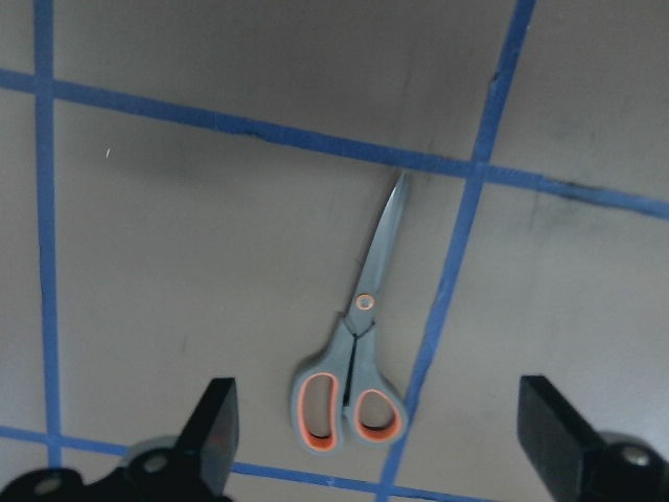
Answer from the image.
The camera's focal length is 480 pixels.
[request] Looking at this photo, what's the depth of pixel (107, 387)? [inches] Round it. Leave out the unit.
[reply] 12
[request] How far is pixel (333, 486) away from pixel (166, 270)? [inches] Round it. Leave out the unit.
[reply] 8
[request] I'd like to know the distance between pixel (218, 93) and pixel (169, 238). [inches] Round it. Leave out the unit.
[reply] 3
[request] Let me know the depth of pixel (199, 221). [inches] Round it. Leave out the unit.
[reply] 11
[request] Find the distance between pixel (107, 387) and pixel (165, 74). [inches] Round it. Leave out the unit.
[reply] 8
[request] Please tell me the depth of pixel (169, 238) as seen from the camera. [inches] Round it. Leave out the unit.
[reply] 11
